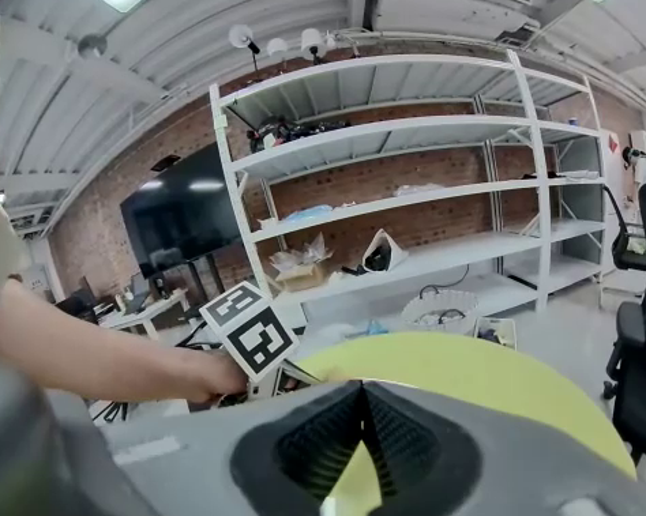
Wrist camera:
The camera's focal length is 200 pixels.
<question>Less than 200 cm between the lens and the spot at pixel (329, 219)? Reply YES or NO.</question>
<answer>YES.</answer>
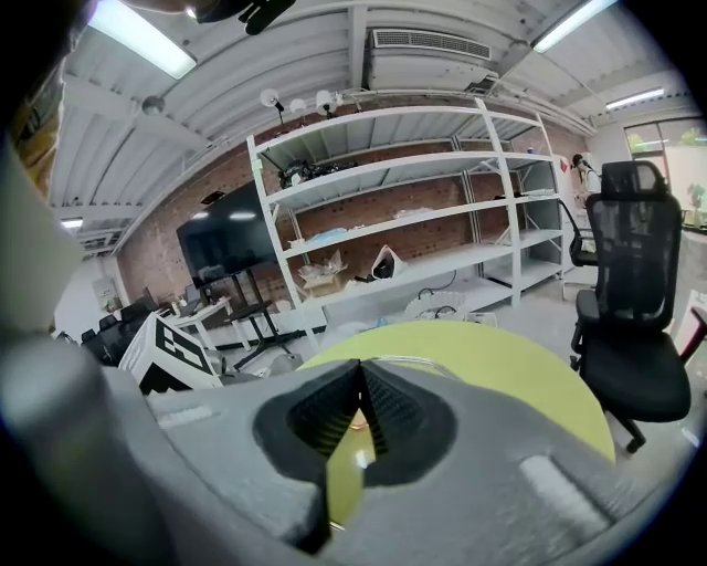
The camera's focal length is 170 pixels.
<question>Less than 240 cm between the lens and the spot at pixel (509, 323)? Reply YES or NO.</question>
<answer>YES.</answer>
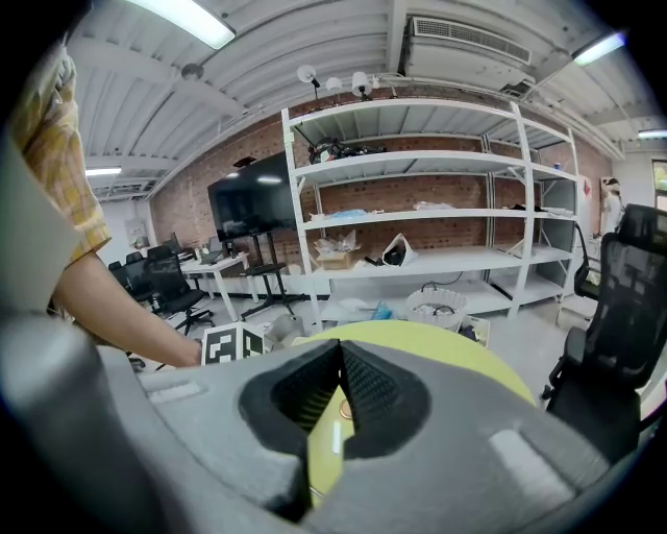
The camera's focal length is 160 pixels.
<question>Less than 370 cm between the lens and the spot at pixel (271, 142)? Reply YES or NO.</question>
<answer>YES.</answer>
